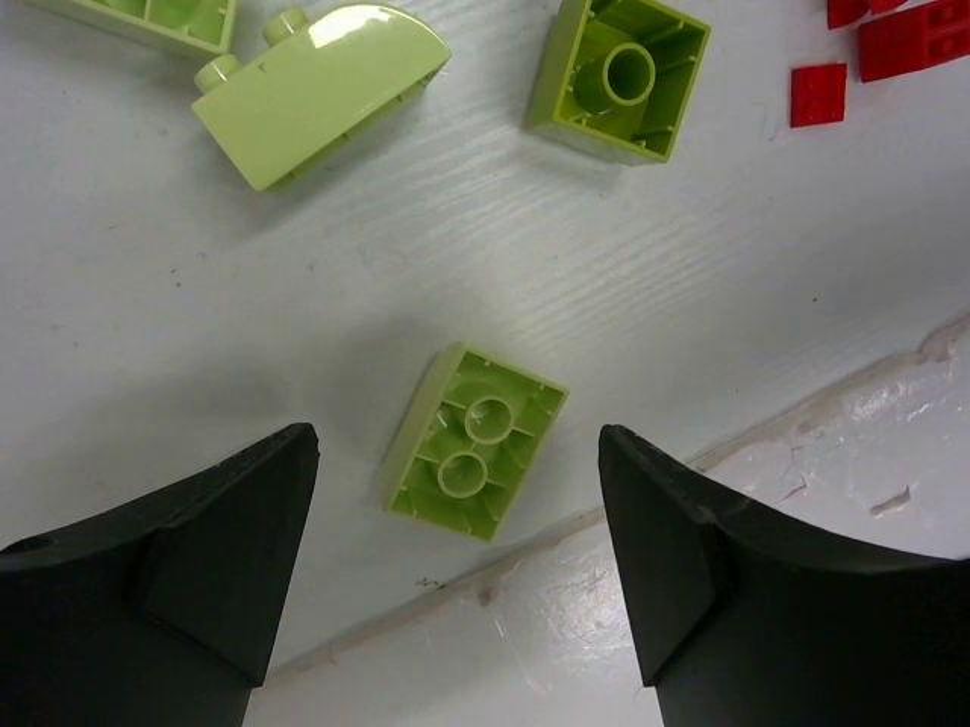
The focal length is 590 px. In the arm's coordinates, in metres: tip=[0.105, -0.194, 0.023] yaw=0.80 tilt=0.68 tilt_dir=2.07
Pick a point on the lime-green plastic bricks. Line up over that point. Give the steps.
Lime-green plastic bricks: at (473, 443)
Going straight down, the gripper lands at: (461, 430)
Error right in the picture ≈ 0.003 m
Error up in the picture ≈ -0.005 m
Picture right, in the arm's axes = (cos(yaw), sin(yaw)) = (cos(0.80), sin(0.80)) = (0.697, 0.717)
Picture up, in the arm's axes = (-sin(yaw), cos(yaw)) = (-0.717, 0.697)
Move = error right × picture right + error up × picture up = 0.003 × (0.697, 0.717) + (-0.005) × (-0.717, 0.697) = (0.006, -0.001) m
New position = tip + move = (0.105, -0.194) + (0.006, -0.001) = (0.111, -0.195) m
Length of the move = √(0.006² + (-0.001)²) = 0.006 m
Lined up to begin with (within 0.02 m)? 0.006 < 0.02, so yes
